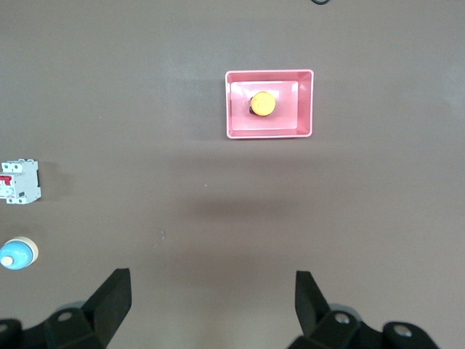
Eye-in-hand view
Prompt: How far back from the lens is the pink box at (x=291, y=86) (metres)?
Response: 0.523 metres or so.

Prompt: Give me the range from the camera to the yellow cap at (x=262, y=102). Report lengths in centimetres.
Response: About 45.0 centimetres.

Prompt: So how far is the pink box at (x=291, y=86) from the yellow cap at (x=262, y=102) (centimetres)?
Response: Looks like 10.7 centimetres.

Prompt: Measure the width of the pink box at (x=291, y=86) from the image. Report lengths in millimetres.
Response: About 150 millimetres.

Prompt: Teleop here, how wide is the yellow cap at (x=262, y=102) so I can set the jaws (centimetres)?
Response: Around 3.8 centimetres across.

